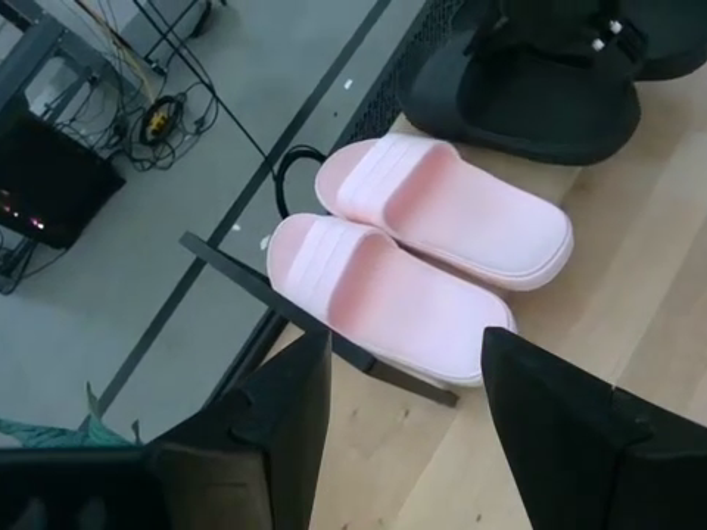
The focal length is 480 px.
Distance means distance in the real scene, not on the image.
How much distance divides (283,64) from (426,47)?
1.812 m

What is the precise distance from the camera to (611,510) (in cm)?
5.9

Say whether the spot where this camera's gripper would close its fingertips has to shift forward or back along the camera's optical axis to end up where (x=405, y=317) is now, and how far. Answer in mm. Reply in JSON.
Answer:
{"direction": "forward", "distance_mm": 277}

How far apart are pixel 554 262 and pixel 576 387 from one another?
0.975 ft

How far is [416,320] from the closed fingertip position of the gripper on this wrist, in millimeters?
275

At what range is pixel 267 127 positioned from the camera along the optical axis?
202.0 centimetres

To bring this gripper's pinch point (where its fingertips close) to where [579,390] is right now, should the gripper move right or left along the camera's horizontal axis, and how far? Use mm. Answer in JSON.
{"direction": "right", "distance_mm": 21}

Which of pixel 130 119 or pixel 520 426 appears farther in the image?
pixel 130 119

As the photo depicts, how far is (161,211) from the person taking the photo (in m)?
2.109

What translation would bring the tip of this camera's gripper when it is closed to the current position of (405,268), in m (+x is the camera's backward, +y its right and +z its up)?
(-0.293, 0.031, 0.017)

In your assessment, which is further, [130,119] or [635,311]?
[130,119]

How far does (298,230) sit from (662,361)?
0.325 metres

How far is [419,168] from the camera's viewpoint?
406 millimetres

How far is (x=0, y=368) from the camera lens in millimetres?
2176

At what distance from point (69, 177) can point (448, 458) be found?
2.313 meters

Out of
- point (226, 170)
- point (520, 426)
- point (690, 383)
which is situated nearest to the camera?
point (520, 426)

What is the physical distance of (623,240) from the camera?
0.405 metres

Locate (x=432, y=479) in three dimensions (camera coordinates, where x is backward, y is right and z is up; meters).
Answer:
(-0.397, 0.067, -0.181)

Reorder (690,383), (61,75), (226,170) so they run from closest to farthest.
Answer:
(690,383) < (226,170) < (61,75)

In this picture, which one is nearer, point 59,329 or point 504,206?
point 504,206

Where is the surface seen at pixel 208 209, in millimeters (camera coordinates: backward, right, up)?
(-1975, -594, 227)

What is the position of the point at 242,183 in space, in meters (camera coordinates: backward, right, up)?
(-1.949, -0.449, 0.331)

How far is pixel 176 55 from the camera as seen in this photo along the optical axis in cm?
254.9

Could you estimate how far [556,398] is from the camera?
0.071 metres

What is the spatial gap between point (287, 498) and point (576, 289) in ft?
1.290

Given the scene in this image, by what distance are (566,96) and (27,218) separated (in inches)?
93.42

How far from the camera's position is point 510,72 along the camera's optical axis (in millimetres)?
433
